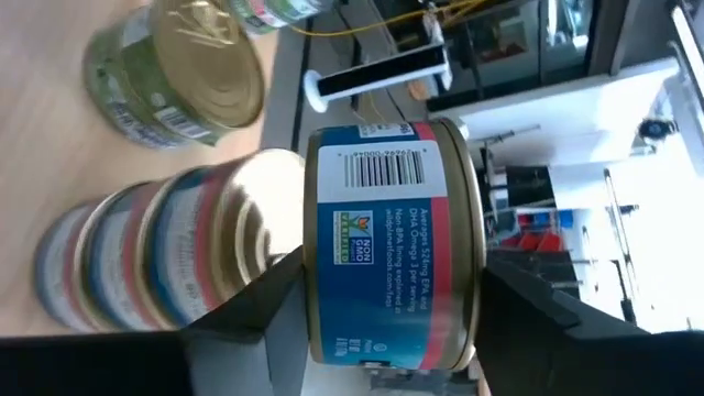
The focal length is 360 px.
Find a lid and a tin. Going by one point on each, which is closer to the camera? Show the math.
Lid: at (206, 55), depth ≈ 21.4 cm
Tin: at (394, 245), depth ≈ 8.7 cm
Depths: 8.7 < 21.4
Closer: tin
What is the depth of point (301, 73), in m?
2.402
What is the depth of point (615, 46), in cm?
426.0
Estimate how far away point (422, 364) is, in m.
0.095
